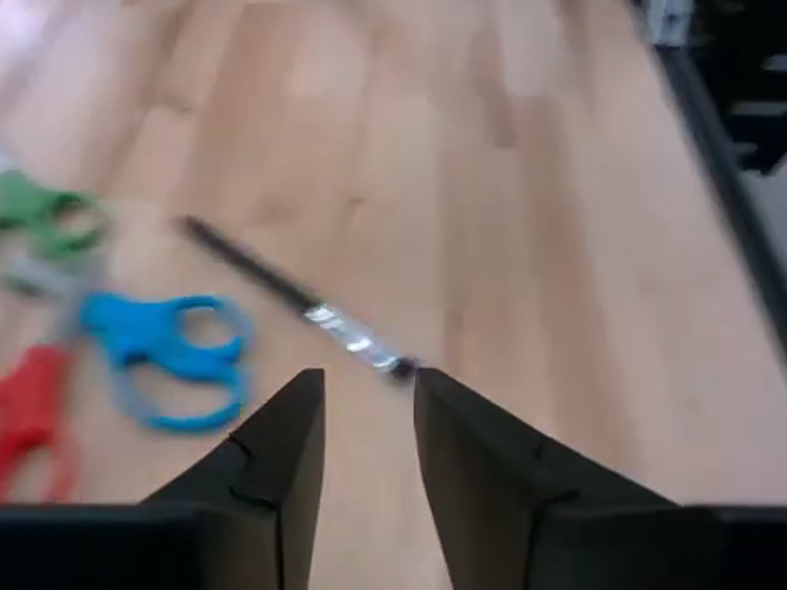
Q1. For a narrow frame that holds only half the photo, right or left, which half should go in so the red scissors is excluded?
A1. Right

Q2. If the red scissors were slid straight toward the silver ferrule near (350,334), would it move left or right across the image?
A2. Right

